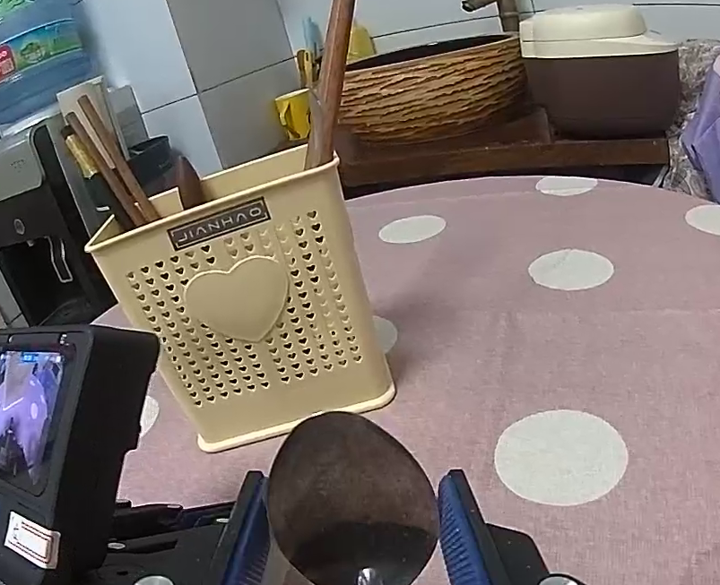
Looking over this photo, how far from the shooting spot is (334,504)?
0.110 meters

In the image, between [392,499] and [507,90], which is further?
[507,90]

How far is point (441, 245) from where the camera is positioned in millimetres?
522

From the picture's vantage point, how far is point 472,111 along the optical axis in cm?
84.6

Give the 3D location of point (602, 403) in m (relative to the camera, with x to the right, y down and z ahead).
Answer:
(0.138, 0.061, 0.288)

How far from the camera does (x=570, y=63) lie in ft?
2.154

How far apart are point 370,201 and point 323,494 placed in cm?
60.1

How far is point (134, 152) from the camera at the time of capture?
3.098 ft

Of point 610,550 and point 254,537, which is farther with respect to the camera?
point 610,550

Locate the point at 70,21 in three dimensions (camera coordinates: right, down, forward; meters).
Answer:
(-0.571, -0.557, 0.899)

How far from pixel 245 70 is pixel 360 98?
391mm

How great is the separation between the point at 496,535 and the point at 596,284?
34.7cm

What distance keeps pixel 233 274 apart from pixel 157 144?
0.803 metres

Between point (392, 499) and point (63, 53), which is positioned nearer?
point (392, 499)

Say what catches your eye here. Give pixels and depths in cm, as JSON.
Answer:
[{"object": "dark metal spoon", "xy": [356, 494], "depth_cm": 11.2}]

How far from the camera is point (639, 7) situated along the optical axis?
953 millimetres

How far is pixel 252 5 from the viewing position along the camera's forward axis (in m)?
1.137

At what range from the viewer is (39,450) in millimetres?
140
